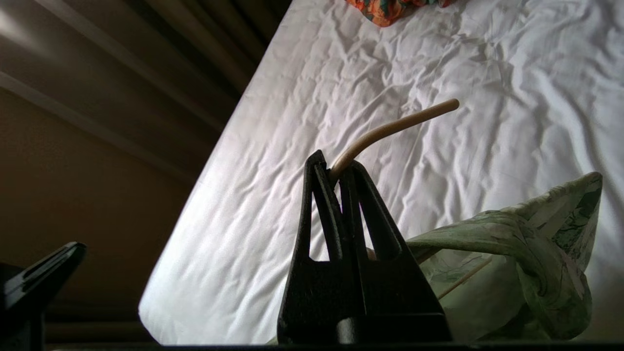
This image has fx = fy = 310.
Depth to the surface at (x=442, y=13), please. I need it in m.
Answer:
around 0.703 m
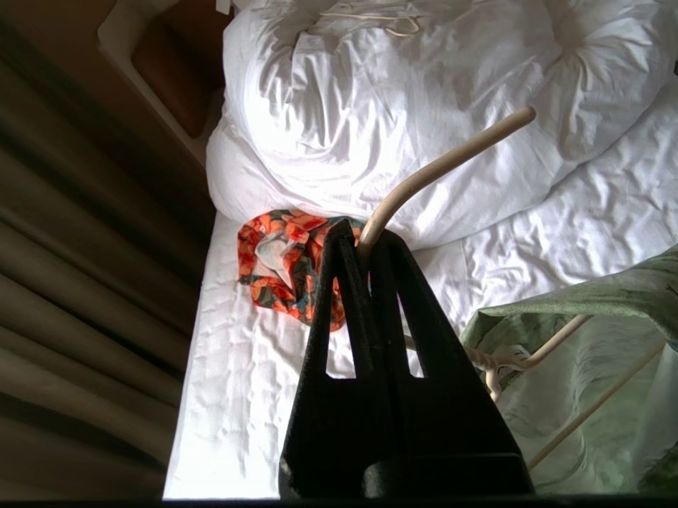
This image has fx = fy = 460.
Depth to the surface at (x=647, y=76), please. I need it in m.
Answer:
around 0.825 m
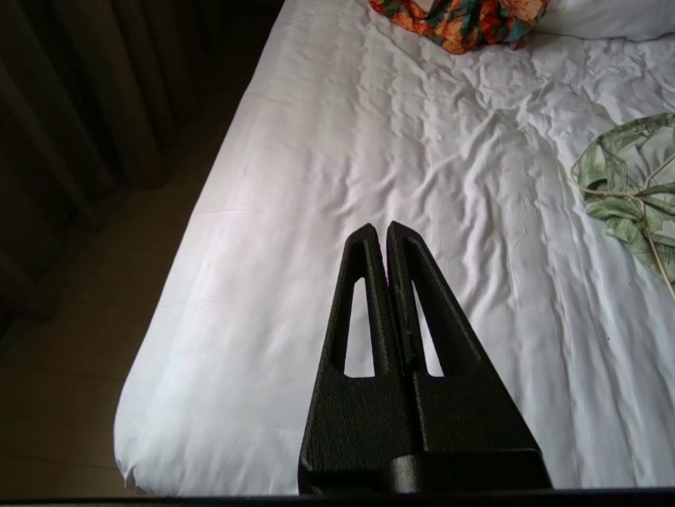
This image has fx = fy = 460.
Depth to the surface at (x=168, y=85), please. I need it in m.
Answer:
around 1.575 m
